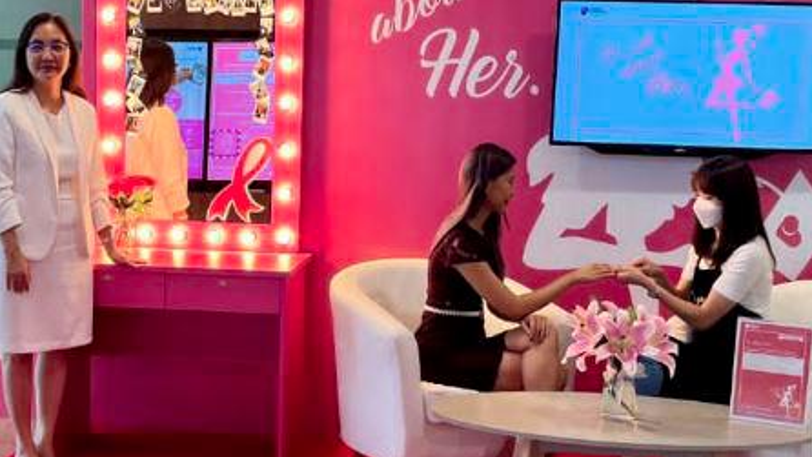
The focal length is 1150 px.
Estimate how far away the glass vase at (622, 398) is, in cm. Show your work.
Opposite edges: (619, 370), (620, 421)
Real size ~ 14.5 cm
Size in pixels = sqrt((620 - 619)**2 + (421 - 370)**2) = 51 px
Distance = focal length * real size / size in pixels = 1150 * 14.5 / 51 = 327.0 cm
